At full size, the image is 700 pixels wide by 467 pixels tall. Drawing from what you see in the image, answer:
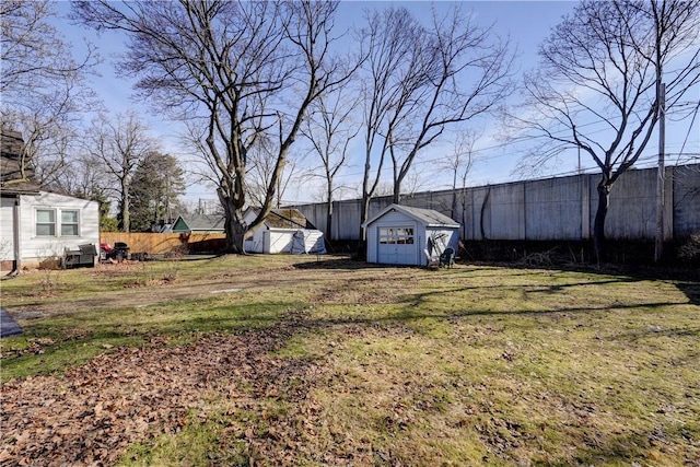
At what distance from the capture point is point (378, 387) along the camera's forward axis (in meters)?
3.80

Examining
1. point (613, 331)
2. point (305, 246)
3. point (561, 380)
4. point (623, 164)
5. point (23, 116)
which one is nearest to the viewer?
point (561, 380)

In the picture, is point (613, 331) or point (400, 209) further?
point (400, 209)

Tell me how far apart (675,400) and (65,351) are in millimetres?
7136

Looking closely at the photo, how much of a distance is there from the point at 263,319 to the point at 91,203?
14.4 metres

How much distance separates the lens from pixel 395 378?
13.2 ft

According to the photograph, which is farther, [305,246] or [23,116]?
[305,246]

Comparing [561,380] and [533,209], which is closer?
[561,380]

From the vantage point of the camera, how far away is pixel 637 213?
49.0 ft

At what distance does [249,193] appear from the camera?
121 ft

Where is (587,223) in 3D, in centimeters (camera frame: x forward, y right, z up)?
(1628, 1108, 46)

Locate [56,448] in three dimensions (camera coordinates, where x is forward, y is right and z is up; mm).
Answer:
(2600, -2185, -1603)

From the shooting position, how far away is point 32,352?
176 inches

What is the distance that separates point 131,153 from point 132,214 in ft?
29.8

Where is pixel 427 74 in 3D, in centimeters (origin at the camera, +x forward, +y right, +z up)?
(2062, 455, 936)

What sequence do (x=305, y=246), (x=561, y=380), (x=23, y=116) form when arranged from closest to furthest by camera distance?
(x=561, y=380) < (x=23, y=116) < (x=305, y=246)

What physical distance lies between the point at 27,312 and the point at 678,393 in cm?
1016

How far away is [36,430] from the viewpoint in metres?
2.83

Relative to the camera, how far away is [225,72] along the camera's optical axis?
56.2ft

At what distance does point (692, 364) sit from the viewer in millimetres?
4566

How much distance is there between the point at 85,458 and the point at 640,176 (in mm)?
19391

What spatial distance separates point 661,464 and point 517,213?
1764 centimetres

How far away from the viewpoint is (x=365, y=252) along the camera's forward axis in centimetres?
2069
